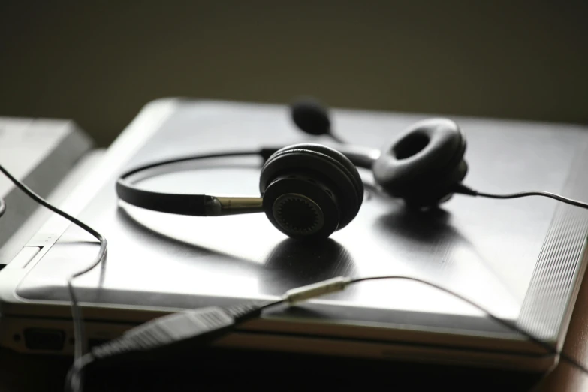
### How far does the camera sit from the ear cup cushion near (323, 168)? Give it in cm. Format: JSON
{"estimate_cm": 47}

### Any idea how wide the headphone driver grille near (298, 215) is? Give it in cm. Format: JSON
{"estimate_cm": 3}

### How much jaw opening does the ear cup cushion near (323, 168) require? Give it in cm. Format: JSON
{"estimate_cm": 5}

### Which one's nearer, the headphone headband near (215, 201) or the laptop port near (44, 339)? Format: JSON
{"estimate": "laptop port"}

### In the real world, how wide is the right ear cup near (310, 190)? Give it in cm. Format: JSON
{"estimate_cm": 5}

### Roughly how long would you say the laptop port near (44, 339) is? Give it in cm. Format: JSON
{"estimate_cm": 2}

